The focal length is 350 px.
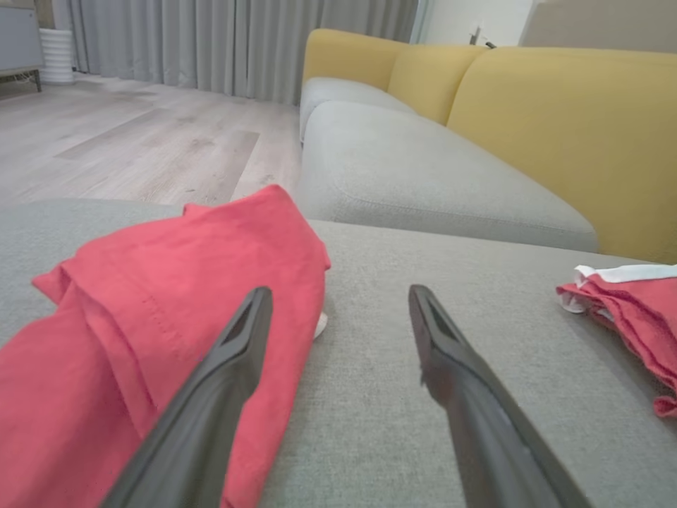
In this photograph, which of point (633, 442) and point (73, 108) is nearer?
point (633, 442)

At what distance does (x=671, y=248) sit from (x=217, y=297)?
31.69 inches

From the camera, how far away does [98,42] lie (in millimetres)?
2940

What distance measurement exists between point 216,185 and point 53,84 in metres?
2.123

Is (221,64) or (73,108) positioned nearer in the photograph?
(73,108)

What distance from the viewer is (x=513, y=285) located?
0.998 ft

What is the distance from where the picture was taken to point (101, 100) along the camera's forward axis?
2.240 m

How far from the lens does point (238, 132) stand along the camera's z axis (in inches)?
83.69

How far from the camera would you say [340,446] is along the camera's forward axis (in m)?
0.155

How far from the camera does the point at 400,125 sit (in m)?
1.070

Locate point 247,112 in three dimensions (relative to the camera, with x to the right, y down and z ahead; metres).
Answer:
(-0.699, -1.087, 2.691)

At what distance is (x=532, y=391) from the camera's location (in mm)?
198

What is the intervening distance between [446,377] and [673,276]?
308mm

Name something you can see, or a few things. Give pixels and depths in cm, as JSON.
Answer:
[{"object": "grey sofa seat", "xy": [423, 177], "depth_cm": 65.4}]

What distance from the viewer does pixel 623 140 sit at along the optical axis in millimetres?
700

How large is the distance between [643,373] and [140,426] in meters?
0.300

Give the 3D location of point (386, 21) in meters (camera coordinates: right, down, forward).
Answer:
(0.430, -2.084, 3.138)
